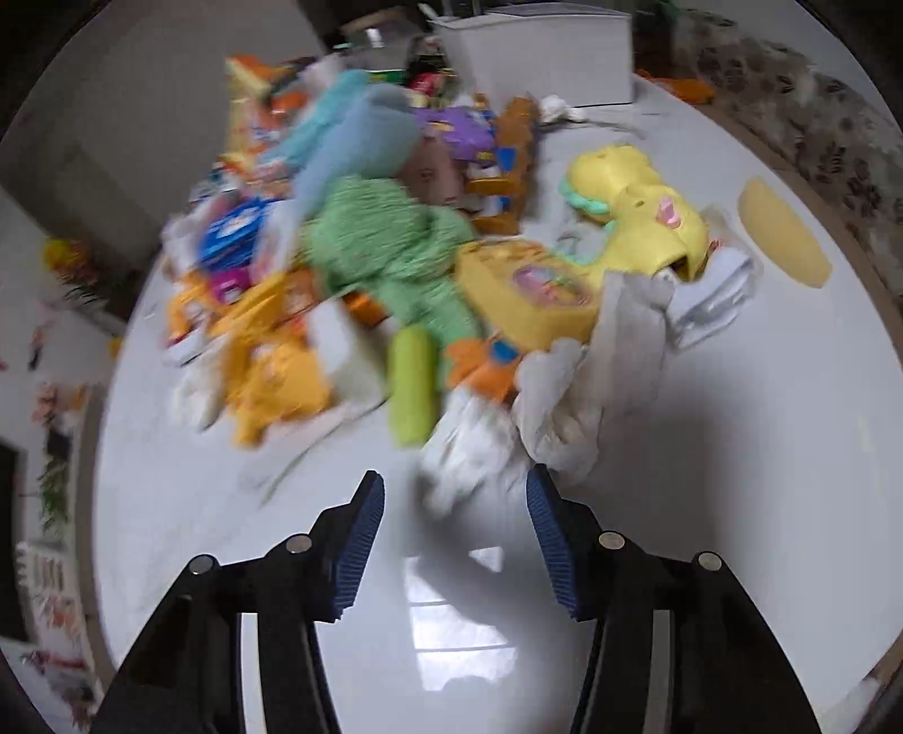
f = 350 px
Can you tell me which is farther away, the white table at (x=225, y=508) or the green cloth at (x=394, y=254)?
The white table.
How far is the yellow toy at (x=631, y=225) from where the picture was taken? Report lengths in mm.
Around 121 millimetres.
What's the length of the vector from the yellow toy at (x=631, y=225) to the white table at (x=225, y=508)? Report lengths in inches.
Around 10.3 inches.
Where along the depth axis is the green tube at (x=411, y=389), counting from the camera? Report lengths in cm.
Around 14.3 centimetres.
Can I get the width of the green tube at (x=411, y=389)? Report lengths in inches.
Around 0.8 inches.
